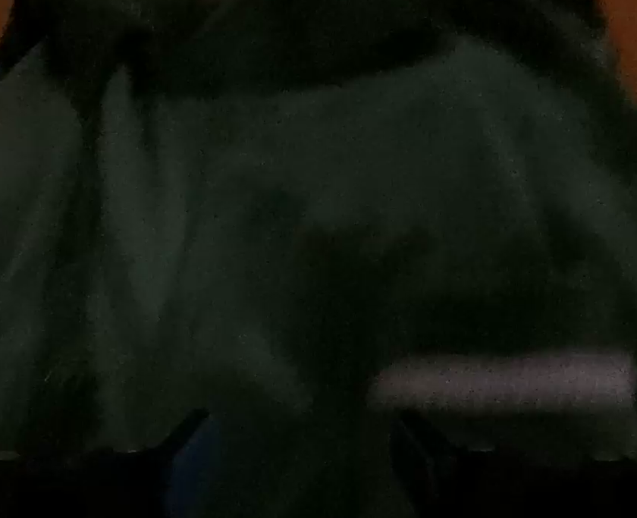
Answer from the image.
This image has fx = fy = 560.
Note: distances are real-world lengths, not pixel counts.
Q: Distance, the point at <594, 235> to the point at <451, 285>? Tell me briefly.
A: I get 6.6 centimeters.
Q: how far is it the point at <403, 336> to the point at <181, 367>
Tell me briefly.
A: Best guess: 9.1 centimeters.
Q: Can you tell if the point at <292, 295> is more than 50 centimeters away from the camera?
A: no
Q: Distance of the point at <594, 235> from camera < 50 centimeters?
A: yes
